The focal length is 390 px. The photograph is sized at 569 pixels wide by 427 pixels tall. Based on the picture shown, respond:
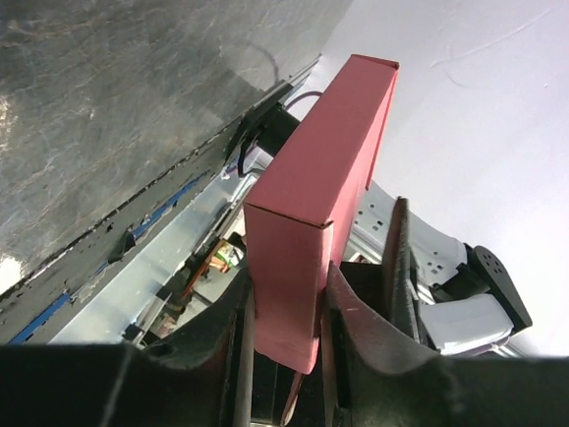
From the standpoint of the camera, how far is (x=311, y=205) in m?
0.10

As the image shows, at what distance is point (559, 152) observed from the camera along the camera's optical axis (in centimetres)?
68.8

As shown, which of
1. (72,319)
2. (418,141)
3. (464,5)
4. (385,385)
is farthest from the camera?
(418,141)

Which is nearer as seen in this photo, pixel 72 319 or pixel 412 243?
pixel 72 319

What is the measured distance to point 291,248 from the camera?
0.11 meters

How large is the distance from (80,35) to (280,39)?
0.27 meters

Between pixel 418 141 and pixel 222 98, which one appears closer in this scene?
pixel 222 98

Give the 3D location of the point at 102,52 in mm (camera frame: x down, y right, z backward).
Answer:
(-52, -59, -125)

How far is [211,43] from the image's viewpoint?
20.4 cm

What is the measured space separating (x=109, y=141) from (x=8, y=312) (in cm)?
10.2

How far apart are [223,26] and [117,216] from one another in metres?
0.14

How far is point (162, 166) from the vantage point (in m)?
0.27

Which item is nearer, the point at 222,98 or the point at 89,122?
the point at 89,122

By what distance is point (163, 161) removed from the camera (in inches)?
10.48

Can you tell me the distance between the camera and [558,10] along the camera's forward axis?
1.948 ft

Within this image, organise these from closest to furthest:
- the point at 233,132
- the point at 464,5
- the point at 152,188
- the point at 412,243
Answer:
1. the point at 152,188
2. the point at 233,132
3. the point at 412,243
4. the point at 464,5

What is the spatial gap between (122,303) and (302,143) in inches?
17.72

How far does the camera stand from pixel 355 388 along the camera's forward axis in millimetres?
75

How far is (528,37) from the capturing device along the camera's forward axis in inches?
24.43

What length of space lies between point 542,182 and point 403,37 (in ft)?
1.26

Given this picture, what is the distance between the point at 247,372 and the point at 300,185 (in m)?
0.06

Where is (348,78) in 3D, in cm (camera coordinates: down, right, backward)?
(-6.0, 2.8, -17.0)

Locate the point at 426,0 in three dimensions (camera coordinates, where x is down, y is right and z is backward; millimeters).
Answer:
(-361, 241, -643)
